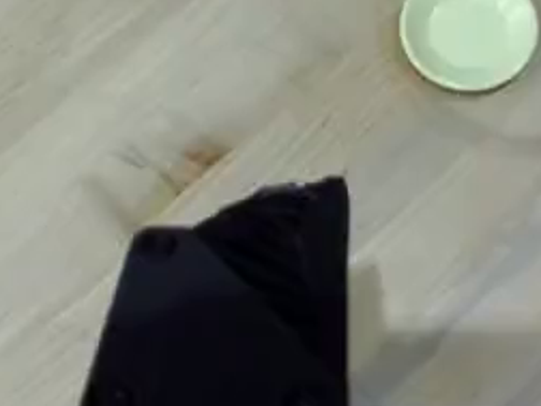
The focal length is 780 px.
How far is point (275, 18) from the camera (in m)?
0.472
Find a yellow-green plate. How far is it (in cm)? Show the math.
Position in the image: (469, 20)
Edges: (400, 29), (537, 29)
Span in the image = 537 − 400 = 137 px
Physical span ≈ 7.9 cm
Distance from the camera = focal length × physical span / span in the image = 780 × 7.9 / 137 = 45.0 cm
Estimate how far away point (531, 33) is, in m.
0.450
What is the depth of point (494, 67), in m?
0.450
